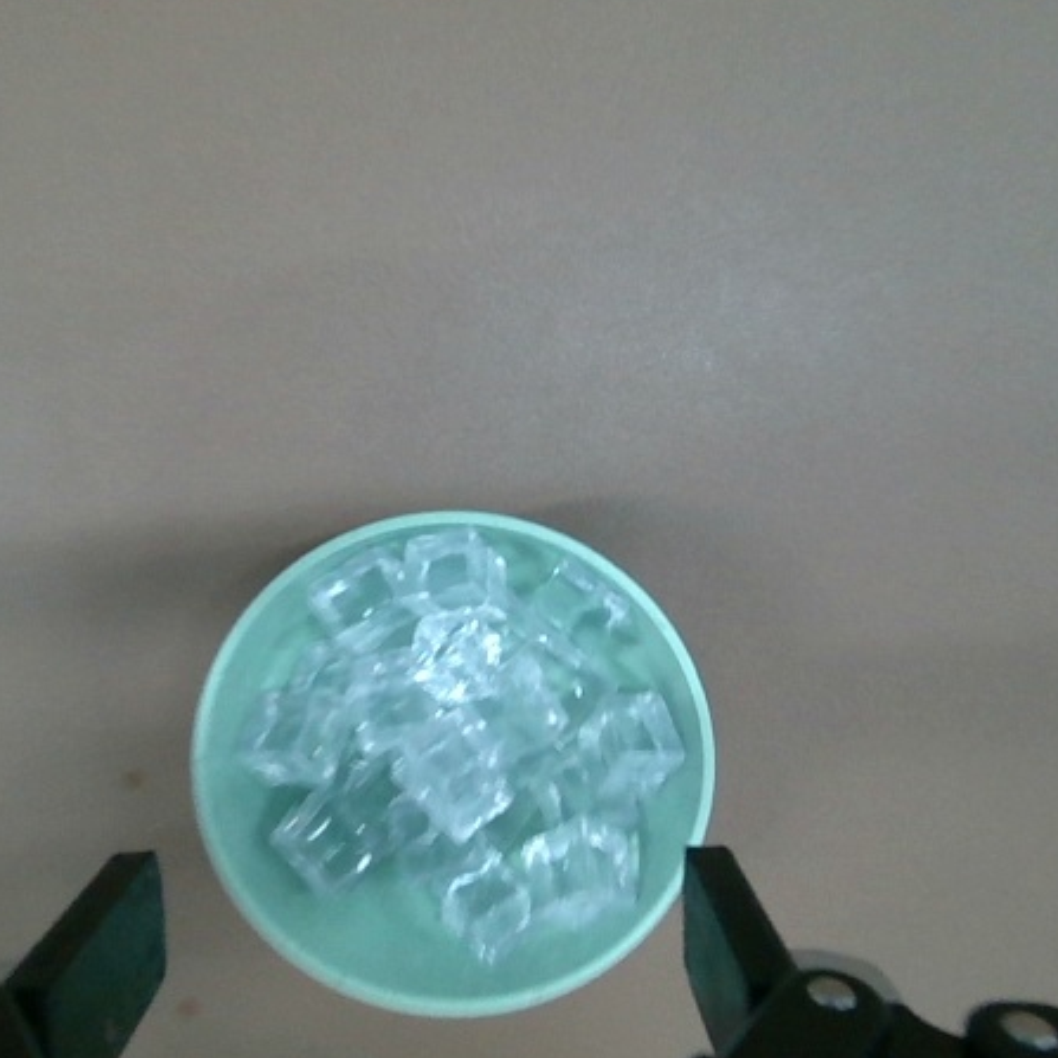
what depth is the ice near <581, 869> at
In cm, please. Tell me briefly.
The depth of the ice near <581, 869> is 25.3 cm.
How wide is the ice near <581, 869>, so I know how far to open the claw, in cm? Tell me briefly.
To grasp the ice near <581, 869>, the gripper must open about 3.4 cm.
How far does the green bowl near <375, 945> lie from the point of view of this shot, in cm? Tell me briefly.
In camera coordinates, the green bowl near <375, 945> has a depth of 25.6 cm.
